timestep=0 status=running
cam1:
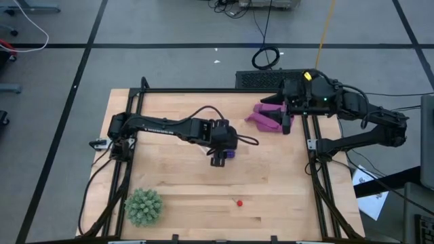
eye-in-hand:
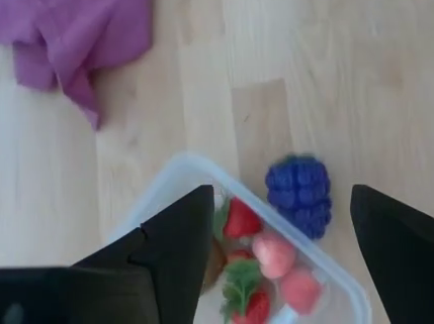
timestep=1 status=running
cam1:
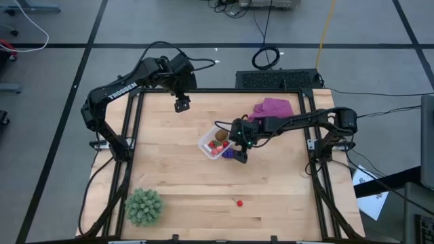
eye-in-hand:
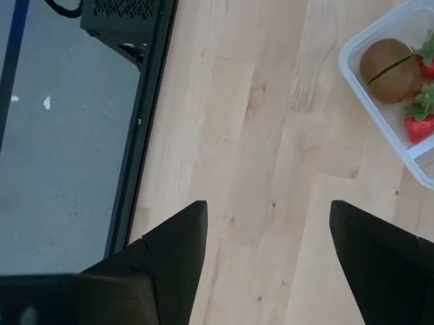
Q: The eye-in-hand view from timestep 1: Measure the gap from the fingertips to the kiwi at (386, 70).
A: 0.244 meters
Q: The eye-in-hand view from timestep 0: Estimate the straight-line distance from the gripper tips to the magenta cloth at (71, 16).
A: 0.293 meters
